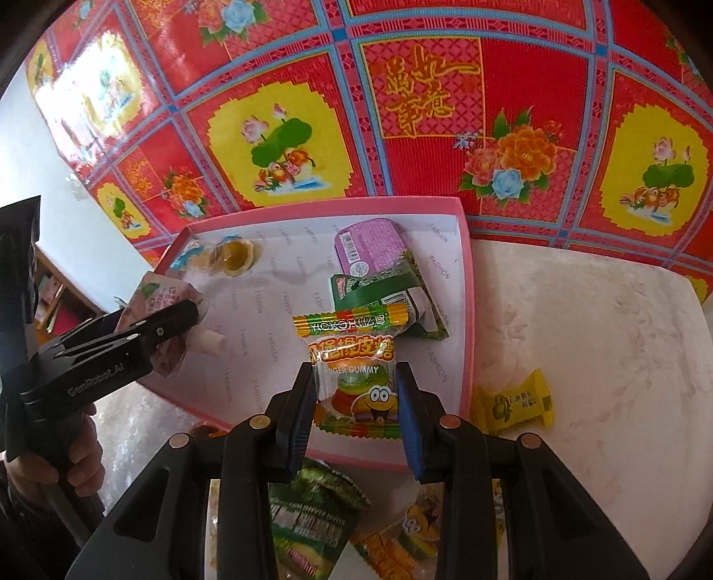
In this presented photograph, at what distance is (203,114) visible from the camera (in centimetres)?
15.0

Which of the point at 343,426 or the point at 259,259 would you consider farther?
the point at 259,259

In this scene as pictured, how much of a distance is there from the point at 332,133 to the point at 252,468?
0.182 meters

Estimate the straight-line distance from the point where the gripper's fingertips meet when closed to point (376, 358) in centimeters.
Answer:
2.2

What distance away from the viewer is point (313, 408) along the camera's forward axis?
0.100 m

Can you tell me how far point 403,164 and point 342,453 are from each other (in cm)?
18.1

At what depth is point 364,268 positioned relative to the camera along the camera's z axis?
6.83 inches

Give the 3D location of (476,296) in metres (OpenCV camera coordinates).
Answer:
(0.078, -0.002, 0.168)

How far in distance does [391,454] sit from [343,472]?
0.028 metres

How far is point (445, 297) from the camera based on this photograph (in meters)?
0.167

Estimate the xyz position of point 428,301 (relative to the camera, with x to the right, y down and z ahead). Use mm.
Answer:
(39, 1, 148)

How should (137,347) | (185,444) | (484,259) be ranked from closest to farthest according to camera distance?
(185,444), (137,347), (484,259)

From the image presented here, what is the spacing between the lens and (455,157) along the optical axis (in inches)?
5.92

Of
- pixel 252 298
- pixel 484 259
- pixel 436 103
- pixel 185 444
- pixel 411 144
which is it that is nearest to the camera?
pixel 185 444

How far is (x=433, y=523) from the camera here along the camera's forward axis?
0.084 metres

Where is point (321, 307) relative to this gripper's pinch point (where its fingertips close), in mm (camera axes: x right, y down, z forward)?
(-26, -31, 57)

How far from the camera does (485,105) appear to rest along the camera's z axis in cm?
11.4

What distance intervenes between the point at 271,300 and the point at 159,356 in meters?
0.094

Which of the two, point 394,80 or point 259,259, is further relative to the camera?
point 259,259

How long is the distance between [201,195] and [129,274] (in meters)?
0.462

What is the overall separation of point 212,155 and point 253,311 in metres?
0.138

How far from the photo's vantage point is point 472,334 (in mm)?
119

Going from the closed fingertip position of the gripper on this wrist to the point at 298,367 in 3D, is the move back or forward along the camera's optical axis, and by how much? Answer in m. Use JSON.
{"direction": "forward", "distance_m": 0.035}

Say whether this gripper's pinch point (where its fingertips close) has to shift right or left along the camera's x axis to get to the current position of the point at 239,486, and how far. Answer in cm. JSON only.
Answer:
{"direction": "left", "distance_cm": 2.9}

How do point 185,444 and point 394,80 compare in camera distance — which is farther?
point 394,80

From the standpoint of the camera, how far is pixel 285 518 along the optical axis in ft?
0.274

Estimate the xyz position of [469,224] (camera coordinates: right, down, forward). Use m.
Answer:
(0.085, -0.057, 0.192)
